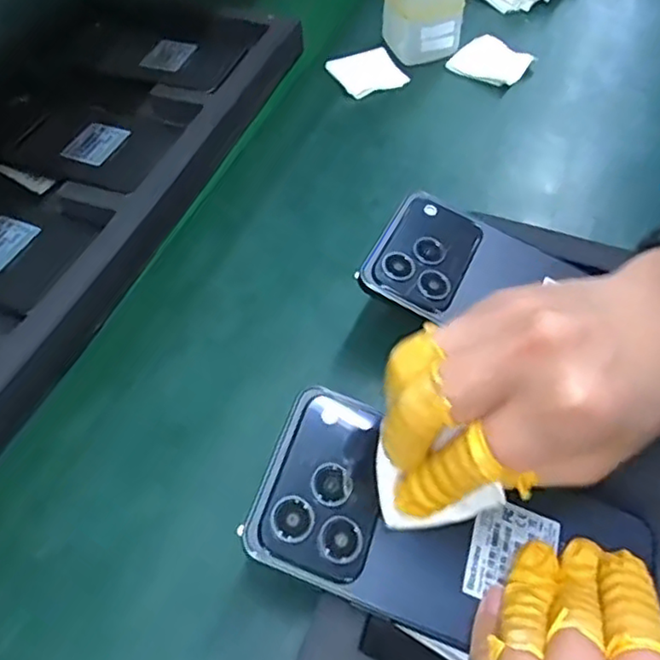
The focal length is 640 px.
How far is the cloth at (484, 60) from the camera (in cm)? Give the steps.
Edge pixels: (460, 48), (521, 78)
Real size ≈ 5.6 cm
Size in pixels = sqrt((521 - 460)^2 + (78 - 48)^2) = 68 px
Depth = focal length * real size / size in pixels = 640 * 5.6 / 68 = 52.7 cm
